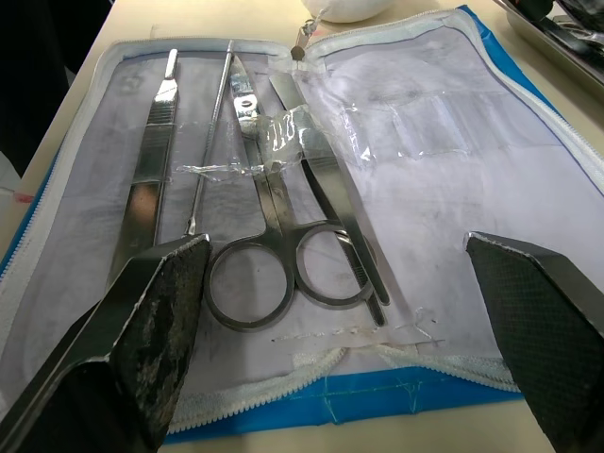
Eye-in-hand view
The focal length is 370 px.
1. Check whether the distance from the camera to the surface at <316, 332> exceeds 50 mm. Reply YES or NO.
YES
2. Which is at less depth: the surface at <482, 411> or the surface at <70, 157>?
The surface at <482, 411>
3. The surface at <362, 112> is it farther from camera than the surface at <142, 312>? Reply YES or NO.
YES
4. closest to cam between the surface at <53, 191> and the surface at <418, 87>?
The surface at <53, 191>
